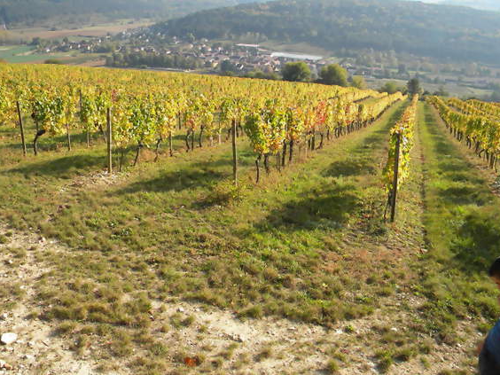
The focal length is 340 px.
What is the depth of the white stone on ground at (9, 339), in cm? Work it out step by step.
Opposite edges: (0, 338), (17, 338)
Real size ≈ 30.9 cm
Size in the image = 17 − 0 = 17 px
Depth = focal length × real size ÷ size in the image = 340 × 30.9 ÷ 17 = 618.0 cm
